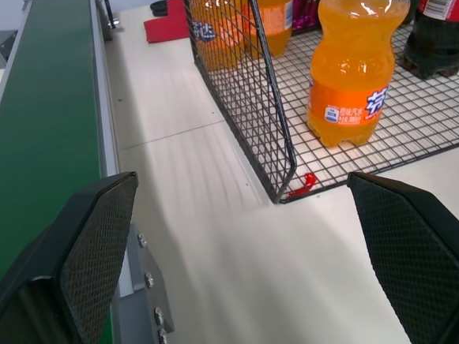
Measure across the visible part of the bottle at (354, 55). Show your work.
Physical size ≈ 5.8 cm
Endpoints: (317, 46), (393, 65)
Size in pixels = √((393 - 317)² + (65 - 46)²) = 78 px
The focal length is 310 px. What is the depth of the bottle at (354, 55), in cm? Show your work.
Distance from the camera = focal length × physical size / size in pixels = 310 × 5.8 / 78 = 23.1 cm
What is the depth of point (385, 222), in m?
0.08
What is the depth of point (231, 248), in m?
0.23
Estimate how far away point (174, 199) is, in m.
0.27
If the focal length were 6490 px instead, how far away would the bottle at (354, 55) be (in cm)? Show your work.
Distance from the camera = focal length × physical size / size in pixels = 6490 × 5.8 / 78 = 482.6 cm
